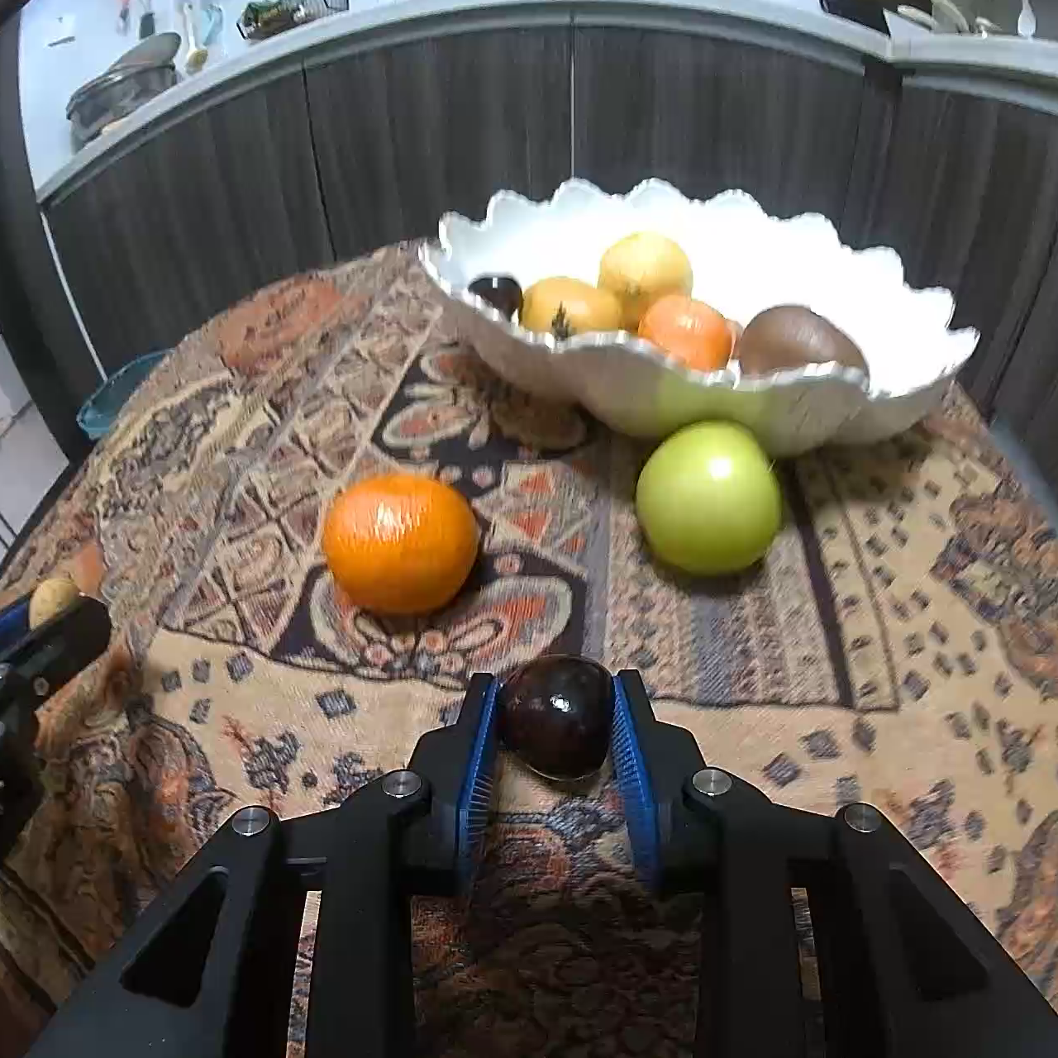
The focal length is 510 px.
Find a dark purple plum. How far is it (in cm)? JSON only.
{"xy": [559, 714], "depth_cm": 10.5}
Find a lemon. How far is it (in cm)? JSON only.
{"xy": [645, 269], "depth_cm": 22.5}
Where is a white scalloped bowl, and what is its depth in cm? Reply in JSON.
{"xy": [901, 405], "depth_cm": 14.6}
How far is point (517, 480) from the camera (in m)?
0.198
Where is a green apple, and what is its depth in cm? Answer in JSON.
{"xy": [708, 497], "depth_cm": 14.1}
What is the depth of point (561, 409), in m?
0.227
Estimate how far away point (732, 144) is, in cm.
49.3
